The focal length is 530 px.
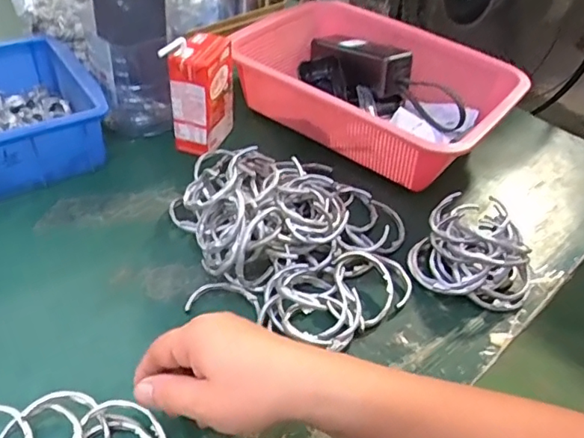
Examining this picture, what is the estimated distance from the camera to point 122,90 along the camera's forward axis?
0.56 m

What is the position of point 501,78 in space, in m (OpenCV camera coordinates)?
(0.231, -0.155, 0.590)

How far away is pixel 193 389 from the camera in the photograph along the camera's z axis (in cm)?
29.5

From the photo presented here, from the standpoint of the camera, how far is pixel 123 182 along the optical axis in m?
0.53

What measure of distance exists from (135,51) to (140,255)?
23.1 cm

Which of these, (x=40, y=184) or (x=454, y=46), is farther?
(x=454, y=46)

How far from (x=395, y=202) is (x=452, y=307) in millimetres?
128

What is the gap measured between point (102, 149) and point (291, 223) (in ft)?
0.71

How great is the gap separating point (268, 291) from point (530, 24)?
584 millimetres

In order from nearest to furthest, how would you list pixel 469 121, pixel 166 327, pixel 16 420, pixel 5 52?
1. pixel 16 420
2. pixel 166 327
3. pixel 5 52
4. pixel 469 121

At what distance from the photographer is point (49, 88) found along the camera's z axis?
603mm

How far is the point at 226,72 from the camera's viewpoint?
544mm

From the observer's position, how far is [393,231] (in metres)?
0.50

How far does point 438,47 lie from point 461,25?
164mm

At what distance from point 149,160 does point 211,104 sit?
8.8 centimetres

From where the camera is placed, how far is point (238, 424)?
288mm

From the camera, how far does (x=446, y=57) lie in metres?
0.64

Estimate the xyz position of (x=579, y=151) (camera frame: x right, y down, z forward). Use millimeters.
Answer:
(337, -79, 627)

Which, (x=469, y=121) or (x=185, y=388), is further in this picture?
(x=469, y=121)

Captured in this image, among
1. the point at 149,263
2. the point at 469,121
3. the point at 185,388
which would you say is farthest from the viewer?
the point at 469,121

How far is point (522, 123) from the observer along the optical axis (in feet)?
2.27

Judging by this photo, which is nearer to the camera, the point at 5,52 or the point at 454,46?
the point at 5,52

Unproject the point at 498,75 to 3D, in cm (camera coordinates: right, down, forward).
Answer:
(23.0, -15.9, 59.4)
